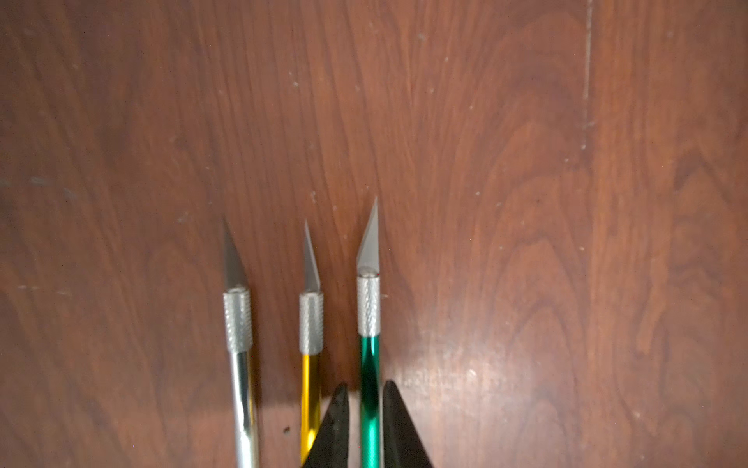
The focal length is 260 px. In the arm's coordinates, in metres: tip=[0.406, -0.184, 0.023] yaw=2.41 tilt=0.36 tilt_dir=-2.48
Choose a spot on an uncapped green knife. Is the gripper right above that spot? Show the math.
Uncapped green knife: pixel (369, 355)
Going straight down, the gripper lands at: (367, 384)
Offset right in the image ≈ 0.001 m
Offset up in the image ≈ 0.011 m
Image right, in the arm's axes = (cos(yaw), sin(yaw)) = (cos(2.41), sin(2.41)) = (-0.744, 0.668)
Image up, in the arm's axes = (-sin(yaw), cos(yaw)) = (-0.668, -0.744)
Move = offset right × image right + offset up × image up = 0.001 × (-0.744, 0.668) + 0.011 × (-0.668, -0.744) = (-0.008, -0.008) m
Target = tip + move = (0.406, -0.184) + (-0.008, -0.008) = (0.398, -0.192) m
Length of the move = √((-0.008)² + (-0.008)²) = 0.011 m
Lined up (within 0.02 m)? 0.011 < 0.02, so yes
